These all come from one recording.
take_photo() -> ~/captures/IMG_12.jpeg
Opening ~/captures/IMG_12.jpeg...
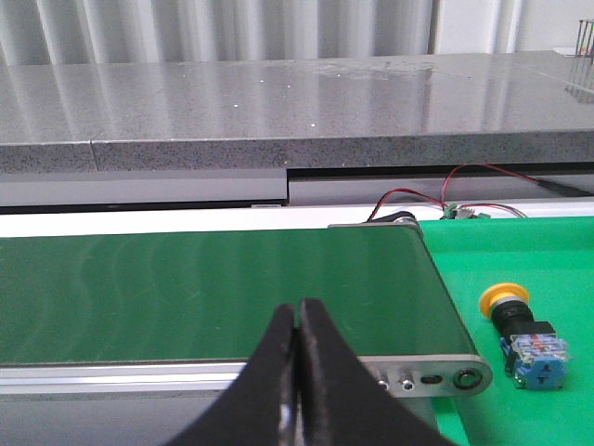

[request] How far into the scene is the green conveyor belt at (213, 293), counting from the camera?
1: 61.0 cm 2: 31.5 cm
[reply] 2: 31.5 cm
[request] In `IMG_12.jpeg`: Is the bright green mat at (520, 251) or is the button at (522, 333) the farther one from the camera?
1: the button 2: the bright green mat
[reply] 2: the bright green mat
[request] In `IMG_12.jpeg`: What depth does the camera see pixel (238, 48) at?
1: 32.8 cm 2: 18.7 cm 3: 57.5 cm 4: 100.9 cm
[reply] 4: 100.9 cm
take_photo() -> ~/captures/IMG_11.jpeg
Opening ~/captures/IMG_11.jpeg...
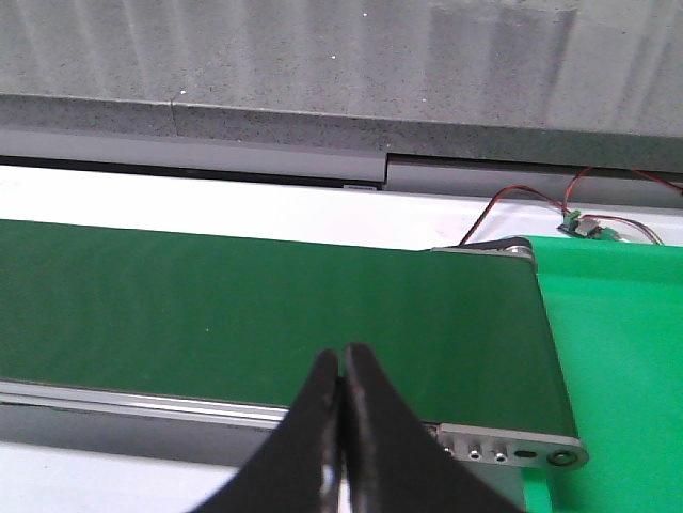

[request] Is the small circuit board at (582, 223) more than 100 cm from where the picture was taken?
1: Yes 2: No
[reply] 2: No
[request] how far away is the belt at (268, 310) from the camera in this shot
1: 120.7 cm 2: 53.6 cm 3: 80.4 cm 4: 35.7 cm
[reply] 4: 35.7 cm
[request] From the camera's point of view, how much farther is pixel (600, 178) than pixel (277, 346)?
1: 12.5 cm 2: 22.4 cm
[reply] 2: 22.4 cm
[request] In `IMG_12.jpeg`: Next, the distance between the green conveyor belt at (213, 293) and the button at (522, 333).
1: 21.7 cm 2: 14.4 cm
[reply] 1: 21.7 cm
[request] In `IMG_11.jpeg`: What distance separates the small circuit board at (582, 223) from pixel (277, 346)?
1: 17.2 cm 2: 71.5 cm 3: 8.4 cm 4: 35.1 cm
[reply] 4: 35.1 cm
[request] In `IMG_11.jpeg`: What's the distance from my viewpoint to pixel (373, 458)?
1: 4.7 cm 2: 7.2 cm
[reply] 2: 7.2 cm
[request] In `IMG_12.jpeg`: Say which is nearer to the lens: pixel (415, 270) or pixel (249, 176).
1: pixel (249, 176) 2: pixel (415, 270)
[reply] 2: pixel (415, 270)
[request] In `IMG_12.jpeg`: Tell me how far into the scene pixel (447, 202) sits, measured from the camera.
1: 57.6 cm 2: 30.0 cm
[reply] 1: 57.6 cm
